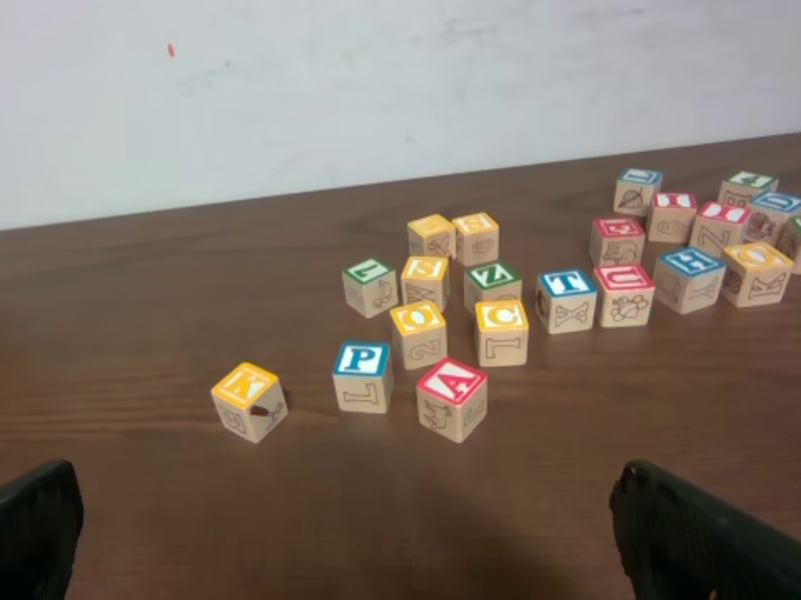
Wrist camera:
Input: Annotating this image, I draw a line starting at the gripper and ending at the block at pixel column 451, row 385. Does it head right or left?
Output: right
Input: If I poke the left side of the block at pixel column 451, row 385, as seen in the image, does it move closer to the yellow-faced cube at pixel column 760, row 265?
Output: yes
Input: From the wrist camera's view, on which side of the gripper, left or right, could another object sit while sharing the yellow-faced cube at pixel column 760, row 265's side?
Output: right
